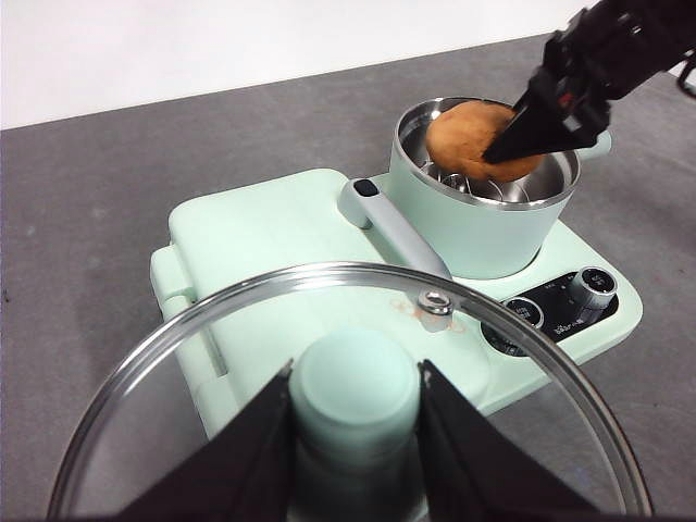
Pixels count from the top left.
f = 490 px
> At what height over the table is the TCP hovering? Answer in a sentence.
I'd estimate 10.2in.
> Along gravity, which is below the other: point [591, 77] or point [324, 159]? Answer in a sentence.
It's point [324, 159].
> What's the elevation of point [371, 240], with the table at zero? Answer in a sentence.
Its height is 3.5in.
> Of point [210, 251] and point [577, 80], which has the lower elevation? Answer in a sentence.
It's point [210, 251].
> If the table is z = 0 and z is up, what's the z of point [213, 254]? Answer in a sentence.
Its height is 3.4in.
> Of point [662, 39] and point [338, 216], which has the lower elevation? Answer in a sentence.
Point [338, 216] is lower.
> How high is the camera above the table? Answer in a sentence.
The camera is at 14.5in.
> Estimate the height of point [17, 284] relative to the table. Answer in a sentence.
Its height is 0.0in.
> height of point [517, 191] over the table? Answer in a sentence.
Its height is 3.7in.
